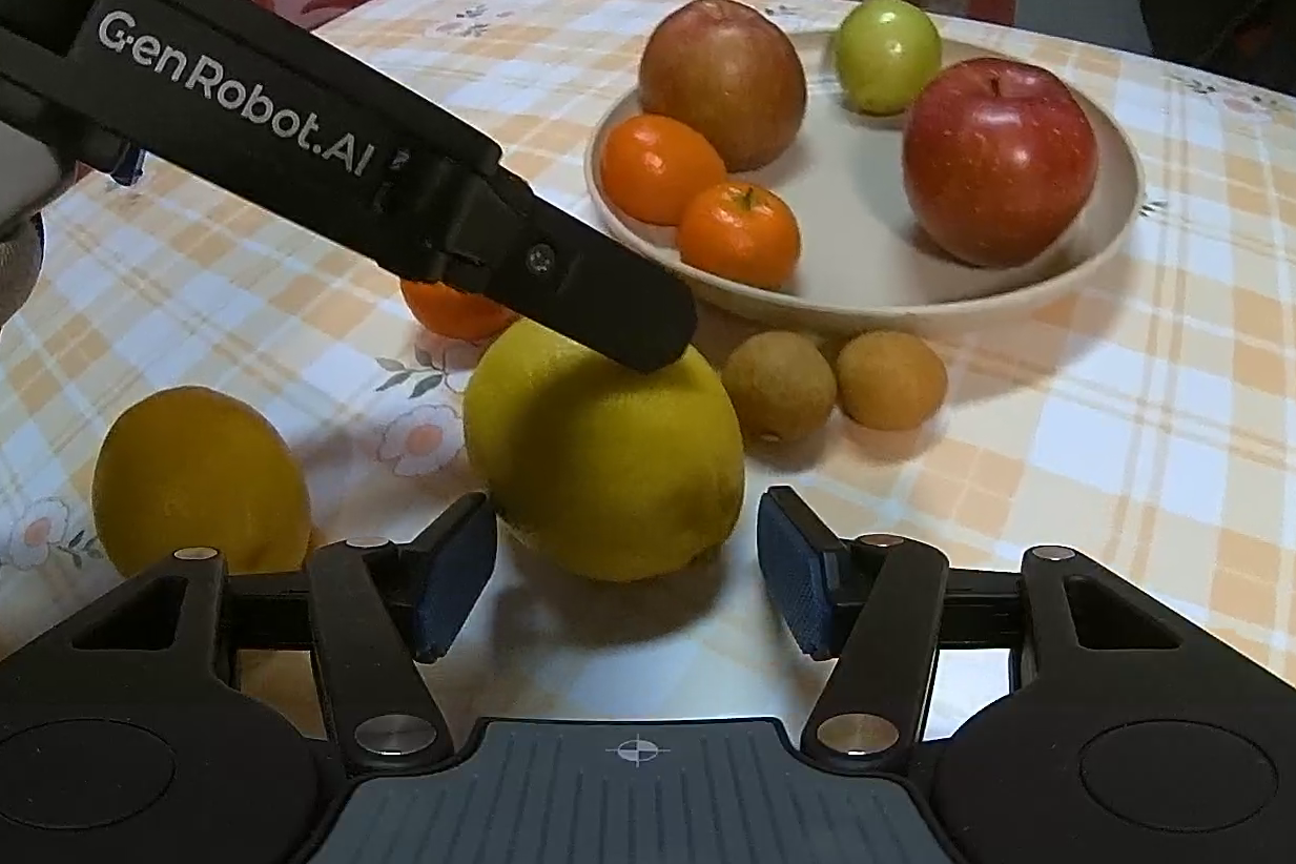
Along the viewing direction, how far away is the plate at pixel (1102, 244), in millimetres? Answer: Roughly 200 millimetres from the viewpoint.
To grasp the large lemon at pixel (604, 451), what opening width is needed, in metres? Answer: About 0.052 metres.
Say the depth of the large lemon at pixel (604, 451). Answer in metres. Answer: I'd say 0.129 metres.
